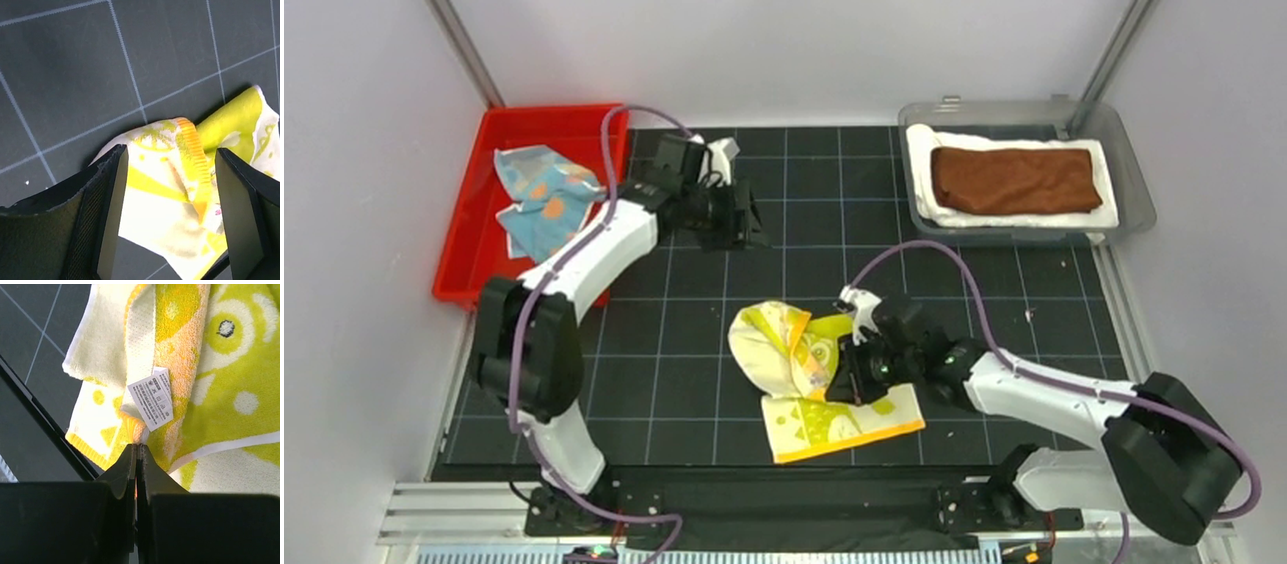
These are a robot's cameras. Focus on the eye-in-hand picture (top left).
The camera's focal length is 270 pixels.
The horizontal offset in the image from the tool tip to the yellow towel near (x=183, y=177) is 1.1 centimeters to the right.
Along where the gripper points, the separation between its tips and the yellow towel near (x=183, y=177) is 5.6 centimeters.
